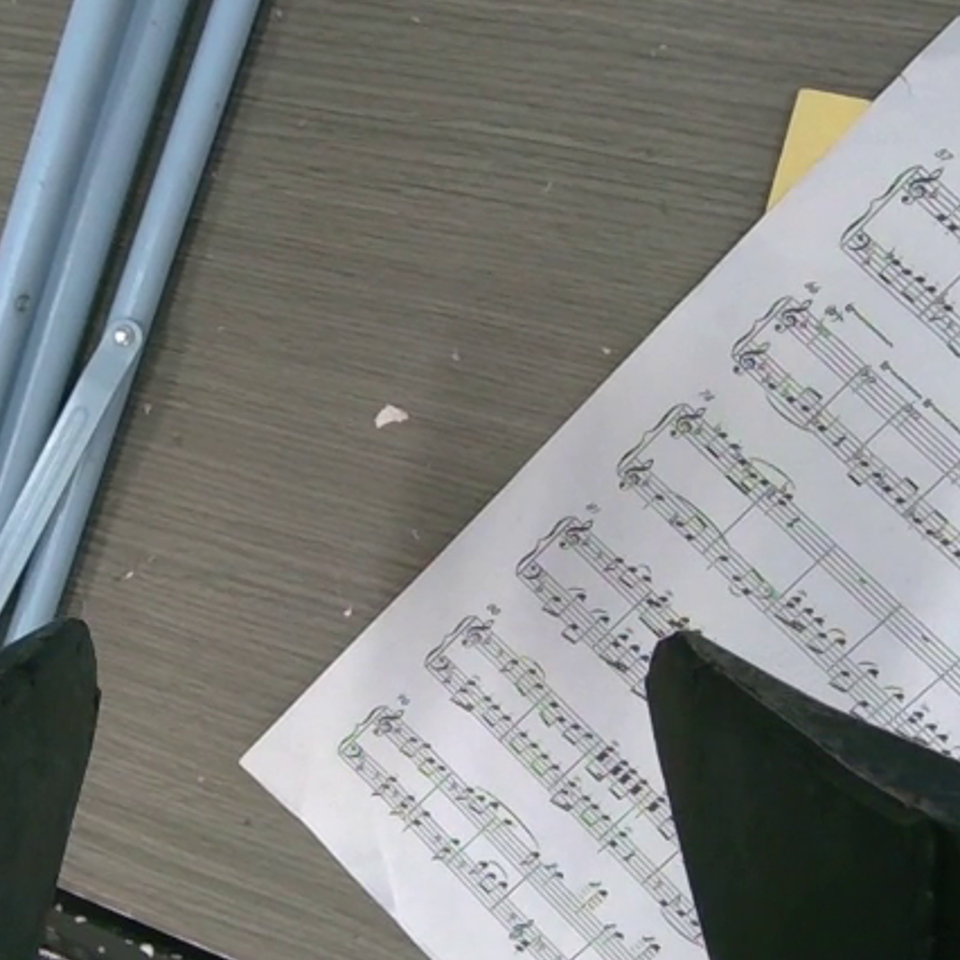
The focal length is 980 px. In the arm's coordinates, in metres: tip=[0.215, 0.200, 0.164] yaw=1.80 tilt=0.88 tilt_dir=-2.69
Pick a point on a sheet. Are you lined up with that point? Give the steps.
Sheet: at (936, 472)
Going straight down, the gripper lands at: (506, 579)
Gap right in the image ≈ 0.117 m
Gap up in the image ≈ 0.031 m
Image right, in the arm's axes = (cos(yaw), sin(yaw)) = (cos(1.80), sin(1.80)) = (-0.227, 0.974)
Image up, in the arm's axes = (-sin(yaw), cos(yaw)) = (-0.974, -0.227)
Move = gap right × image right + gap up × image up = 0.117 × (-0.227, 0.974) + 0.031 × (-0.974, -0.227) = (-0.057, 0.107) m
New position = tip + move = (0.215, 0.200) + (-0.057, 0.107) = (0.158, 0.307) m
Distance to move = √((-0.057)² + 0.107²) = 0.121 m
Lined up (within 0.02 m)? 0.121 ≥ 0.02, so no
